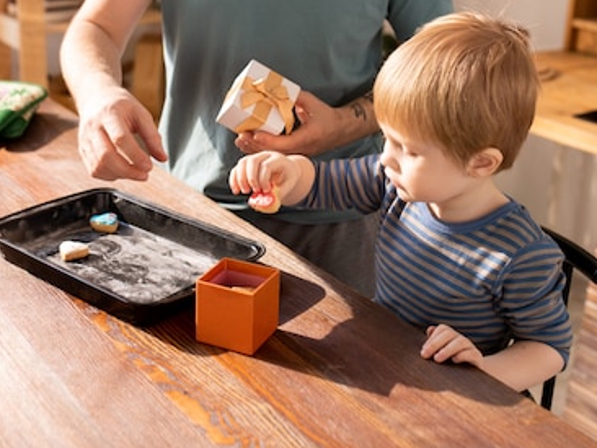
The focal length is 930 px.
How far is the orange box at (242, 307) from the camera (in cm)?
118.1
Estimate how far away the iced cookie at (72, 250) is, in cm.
138.2
